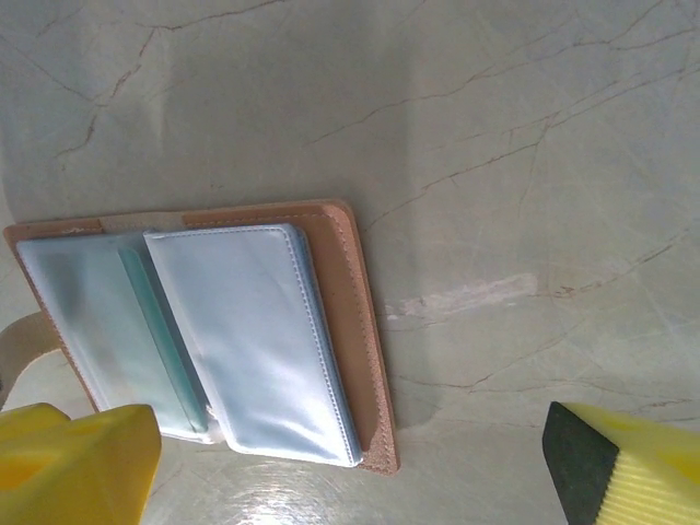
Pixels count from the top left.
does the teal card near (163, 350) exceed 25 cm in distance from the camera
no

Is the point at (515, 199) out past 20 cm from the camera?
no

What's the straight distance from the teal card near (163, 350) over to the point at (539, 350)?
approx. 13.2 cm

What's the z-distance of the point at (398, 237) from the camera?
approx. 12.2 cm

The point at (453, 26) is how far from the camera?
approx. 9.5 cm

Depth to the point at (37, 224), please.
approx. 17.2 cm

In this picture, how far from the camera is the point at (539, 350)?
approx. 12.2 cm

